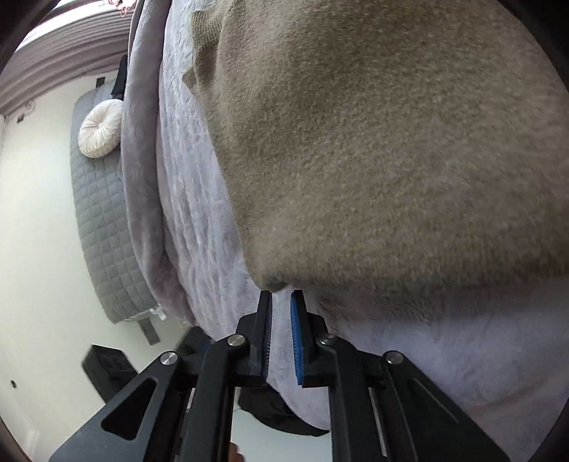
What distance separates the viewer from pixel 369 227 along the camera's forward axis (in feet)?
0.22

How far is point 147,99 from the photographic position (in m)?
0.31

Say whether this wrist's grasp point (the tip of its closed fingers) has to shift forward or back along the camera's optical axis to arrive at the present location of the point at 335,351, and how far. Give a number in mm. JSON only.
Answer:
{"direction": "back", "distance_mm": 63}

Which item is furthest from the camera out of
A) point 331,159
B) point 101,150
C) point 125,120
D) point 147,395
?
point 101,150

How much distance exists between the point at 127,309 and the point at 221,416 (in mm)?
1229

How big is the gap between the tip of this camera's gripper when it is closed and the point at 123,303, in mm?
1172

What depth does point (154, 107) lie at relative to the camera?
0.33m

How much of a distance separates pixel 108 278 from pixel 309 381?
3.992 ft

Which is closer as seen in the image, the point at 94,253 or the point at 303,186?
the point at 303,186

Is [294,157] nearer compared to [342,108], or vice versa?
[342,108]

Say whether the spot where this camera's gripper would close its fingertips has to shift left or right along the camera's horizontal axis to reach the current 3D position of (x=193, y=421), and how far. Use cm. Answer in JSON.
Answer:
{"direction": "left", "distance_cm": 2.2}

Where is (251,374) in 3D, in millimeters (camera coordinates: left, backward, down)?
(9, -60, 41)

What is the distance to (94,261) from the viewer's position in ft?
2.76

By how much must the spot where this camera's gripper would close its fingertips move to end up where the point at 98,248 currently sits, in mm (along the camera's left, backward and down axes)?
(941, -722, -13)

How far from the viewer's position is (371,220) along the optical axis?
0.219 feet

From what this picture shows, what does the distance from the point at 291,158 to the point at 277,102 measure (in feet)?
0.08

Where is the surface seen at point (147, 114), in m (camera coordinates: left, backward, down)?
(0.269, -0.330, -0.263)

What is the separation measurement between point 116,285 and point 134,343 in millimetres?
501

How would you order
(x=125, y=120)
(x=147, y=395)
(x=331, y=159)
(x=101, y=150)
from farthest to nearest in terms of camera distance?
1. (x=101, y=150)
2. (x=125, y=120)
3. (x=331, y=159)
4. (x=147, y=395)

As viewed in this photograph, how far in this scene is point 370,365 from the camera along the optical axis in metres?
0.06

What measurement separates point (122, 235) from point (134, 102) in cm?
80.5

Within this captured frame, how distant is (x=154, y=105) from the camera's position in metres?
0.33

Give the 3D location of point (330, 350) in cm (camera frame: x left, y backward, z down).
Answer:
(-1.7, -6.8, 3.7)

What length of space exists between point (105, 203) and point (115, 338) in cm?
84.1

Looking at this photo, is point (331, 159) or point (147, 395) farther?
point (331, 159)

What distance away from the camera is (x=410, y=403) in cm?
4.1

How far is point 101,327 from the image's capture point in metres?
0.96
